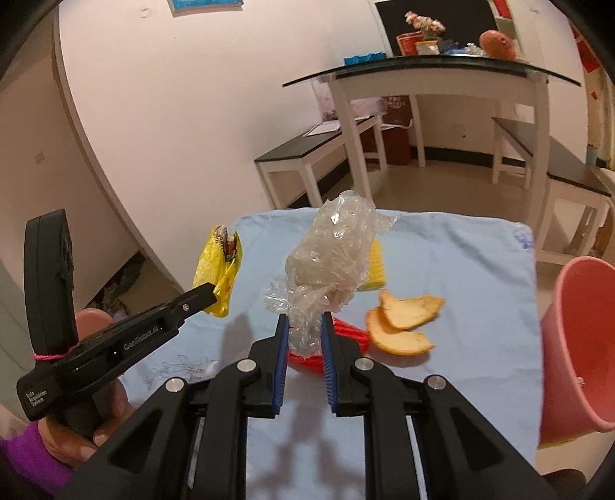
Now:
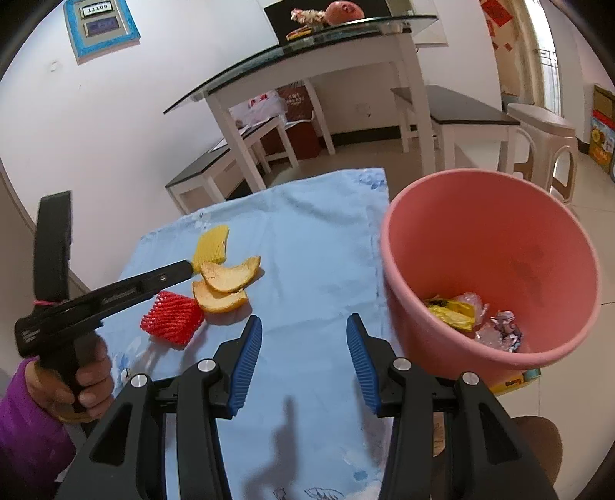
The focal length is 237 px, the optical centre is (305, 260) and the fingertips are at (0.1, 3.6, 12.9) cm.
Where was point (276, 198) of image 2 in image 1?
[436, 227]
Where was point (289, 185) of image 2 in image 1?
[449, 218]
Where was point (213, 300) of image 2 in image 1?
[384, 336]
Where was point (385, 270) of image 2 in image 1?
[548, 340]
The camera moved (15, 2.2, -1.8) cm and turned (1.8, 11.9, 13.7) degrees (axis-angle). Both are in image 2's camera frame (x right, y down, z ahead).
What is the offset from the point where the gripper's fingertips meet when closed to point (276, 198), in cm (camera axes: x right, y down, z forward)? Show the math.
Same point in image 1: (436, 227)
Lens distortion: too large to triangulate
Depth by eye: about 34.8 cm
Right of the camera: about -4.5 cm
Down from the camera: about -9.5 cm
From the fingertips = (right, down, depth) - fingertips = (-4.5, -9.5, 34.8) - (0.1, 3.6, 12.9) = (-4.6, -13.1, 21.9) cm
Would the fingertips close on that exact spot? no
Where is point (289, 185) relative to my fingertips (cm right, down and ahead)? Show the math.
Same point in image 1: (449, 218)
Lens distortion: too large to triangulate
Depth by eye: about 35.0 cm
Right of the camera: about -2.5 cm
Down from the camera: about -11.5 cm
From the fingertips = (right, down, depth) - fingertips = (-2.5, -11.5, 35.0) - (0.1, 3.6, 12.9) = (-2.6, -15.1, 22.1) cm
Would the fingertips close on that exact spot? no
